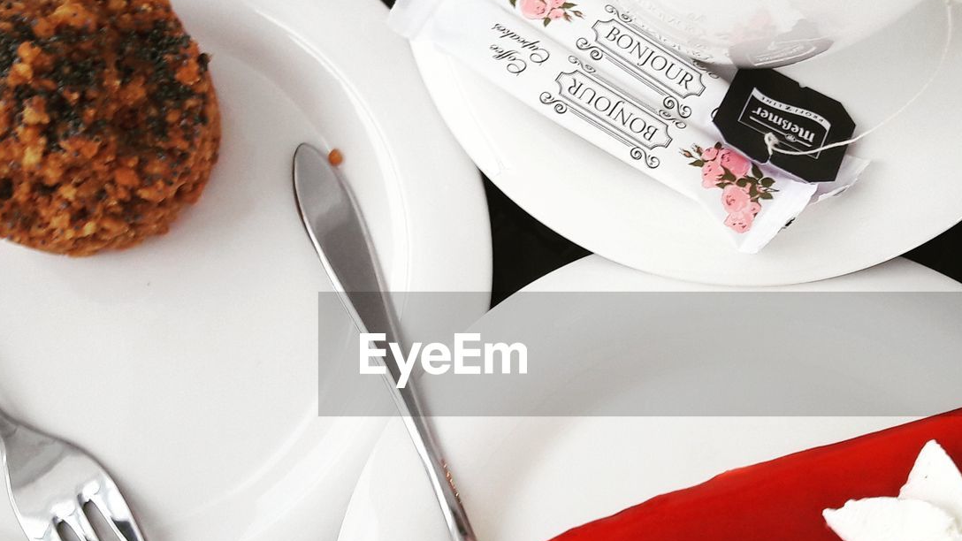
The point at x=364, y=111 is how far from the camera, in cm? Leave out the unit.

30.7

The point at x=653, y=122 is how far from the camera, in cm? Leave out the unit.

28.5

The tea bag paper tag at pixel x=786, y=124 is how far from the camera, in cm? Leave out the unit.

28.1

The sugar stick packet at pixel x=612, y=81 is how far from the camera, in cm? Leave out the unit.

28.8

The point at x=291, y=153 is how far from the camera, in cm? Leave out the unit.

31.5

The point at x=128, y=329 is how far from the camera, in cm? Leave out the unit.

30.9

